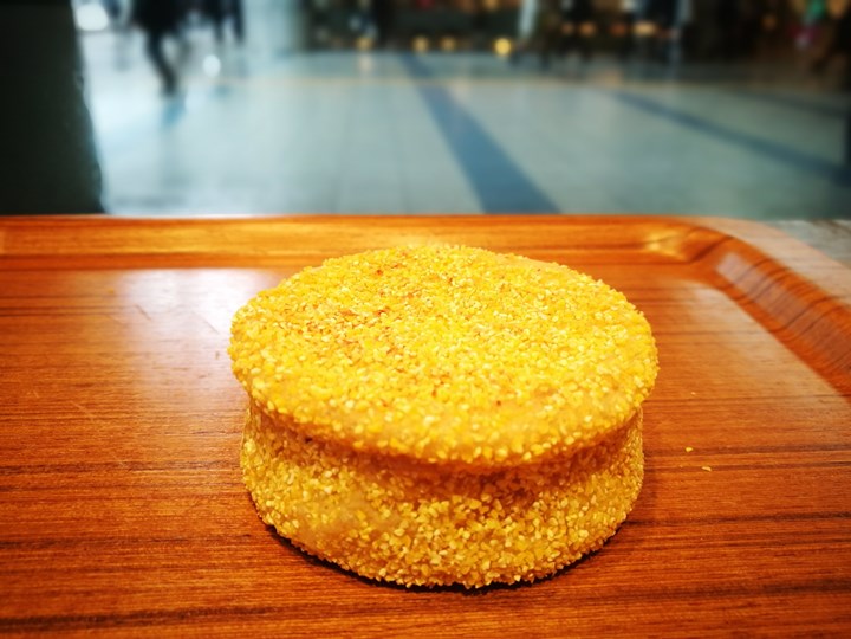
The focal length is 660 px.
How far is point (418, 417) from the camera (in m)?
0.133
